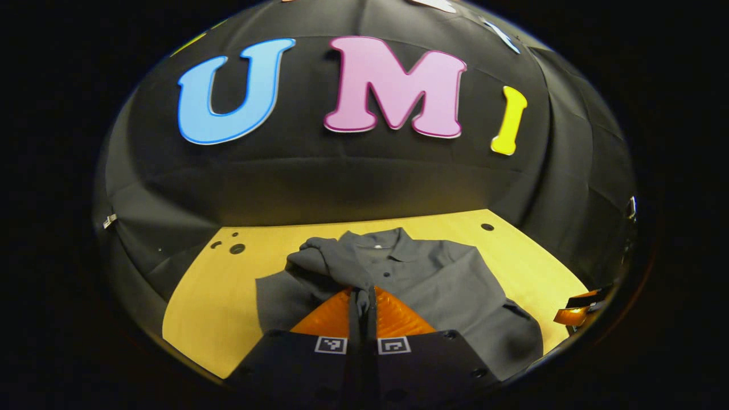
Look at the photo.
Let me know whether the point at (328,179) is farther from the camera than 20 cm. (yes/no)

Yes

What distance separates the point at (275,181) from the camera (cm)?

43.1 cm

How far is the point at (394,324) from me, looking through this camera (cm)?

8.2 cm

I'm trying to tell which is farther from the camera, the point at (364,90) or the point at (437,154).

The point at (437,154)

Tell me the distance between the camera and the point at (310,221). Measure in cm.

54.9 cm

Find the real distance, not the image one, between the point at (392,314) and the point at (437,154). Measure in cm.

46.5 cm

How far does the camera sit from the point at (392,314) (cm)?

9.5 cm

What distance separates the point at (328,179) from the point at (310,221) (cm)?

17.6 cm

